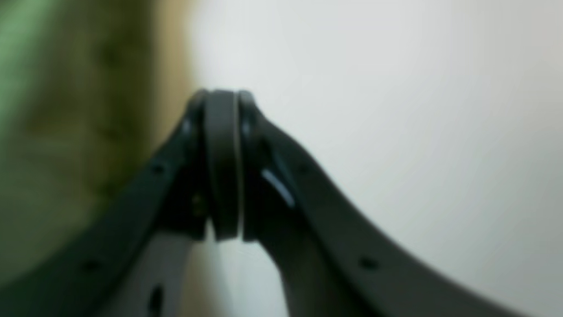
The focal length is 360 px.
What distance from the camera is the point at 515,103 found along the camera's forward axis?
0.513 ft

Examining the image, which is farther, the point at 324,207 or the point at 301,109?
the point at 301,109

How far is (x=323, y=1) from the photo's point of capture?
0.16m

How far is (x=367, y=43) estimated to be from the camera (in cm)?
15.7

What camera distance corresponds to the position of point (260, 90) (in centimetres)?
15.1

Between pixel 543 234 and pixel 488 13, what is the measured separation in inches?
3.63

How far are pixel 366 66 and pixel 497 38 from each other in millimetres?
56

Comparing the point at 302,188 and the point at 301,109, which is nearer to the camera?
the point at 302,188

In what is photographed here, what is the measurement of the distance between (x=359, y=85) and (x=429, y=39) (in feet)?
0.12

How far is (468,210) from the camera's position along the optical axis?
14.9 centimetres

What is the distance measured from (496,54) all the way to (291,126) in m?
0.09

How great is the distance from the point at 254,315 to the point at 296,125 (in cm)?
7.6

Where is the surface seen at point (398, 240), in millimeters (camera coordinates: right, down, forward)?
(44, 31, 145)

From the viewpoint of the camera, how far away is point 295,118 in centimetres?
15.0

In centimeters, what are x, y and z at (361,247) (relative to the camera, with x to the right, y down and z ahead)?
(1.3, 1.5, 6.3)

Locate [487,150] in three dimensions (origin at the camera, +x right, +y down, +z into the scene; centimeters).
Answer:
(8.1, -0.4, 15.3)

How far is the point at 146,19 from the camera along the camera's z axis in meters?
0.15

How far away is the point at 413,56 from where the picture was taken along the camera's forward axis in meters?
0.16

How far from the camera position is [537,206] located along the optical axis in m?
0.15

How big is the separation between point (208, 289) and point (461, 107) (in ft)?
0.41
